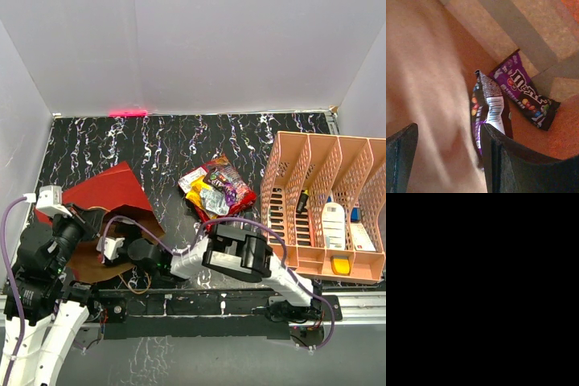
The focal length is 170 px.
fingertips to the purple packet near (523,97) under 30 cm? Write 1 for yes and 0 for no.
1
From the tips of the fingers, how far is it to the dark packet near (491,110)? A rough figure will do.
Roughly 6 cm
